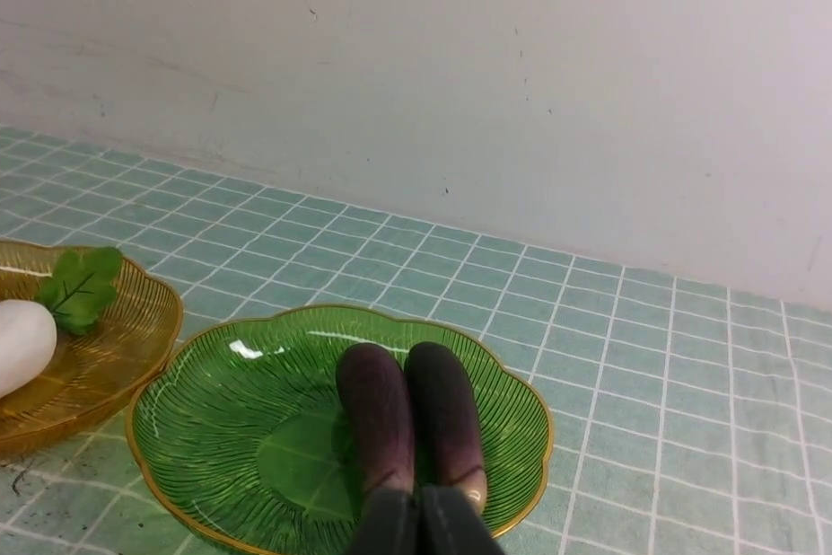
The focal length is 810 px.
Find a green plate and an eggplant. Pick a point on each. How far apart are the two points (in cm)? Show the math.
Green plate: at (236, 420), depth ~ 53.5 cm
Eggplant: at (440, 384), depth ~ 52.3 cm
Gap in the image plane ~ 13.5 cm
Depth gap = 53.5 - 52.3 = 1.2 cm
Total distance = sqrt(gap in the image plane**2 + depth gap**2) = sqrt(13.5**2 + 1.2**2) = 13.6 cm
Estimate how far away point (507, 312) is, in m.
0.71
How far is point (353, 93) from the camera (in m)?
0.84
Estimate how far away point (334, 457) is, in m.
0.52
